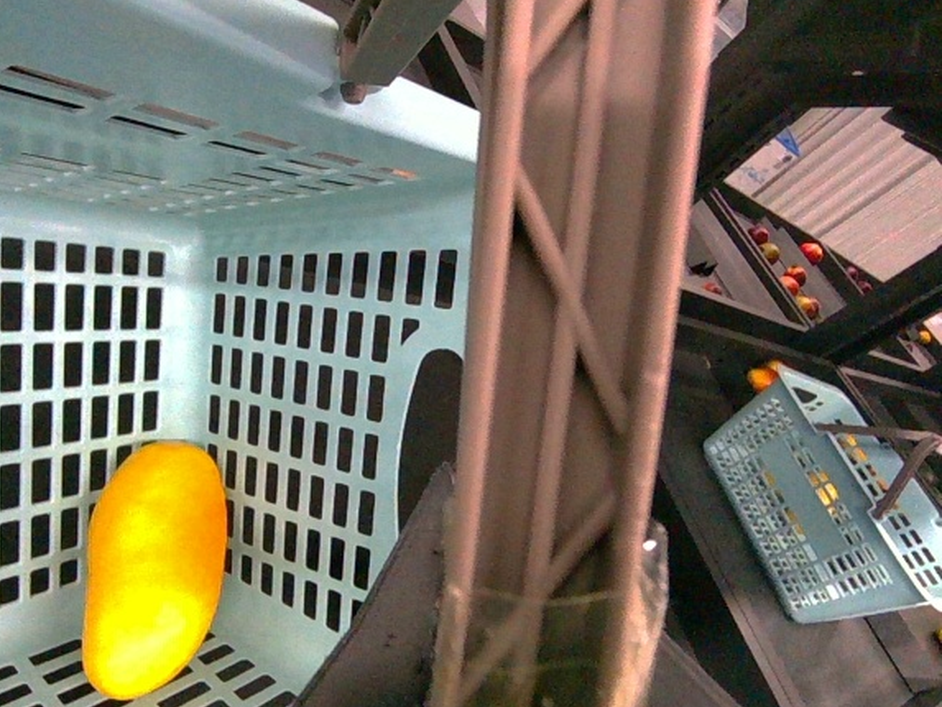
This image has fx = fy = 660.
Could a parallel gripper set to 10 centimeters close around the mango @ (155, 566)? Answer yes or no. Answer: Yes.
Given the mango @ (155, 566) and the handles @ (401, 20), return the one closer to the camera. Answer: handles
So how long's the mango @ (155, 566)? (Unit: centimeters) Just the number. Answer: 11.1
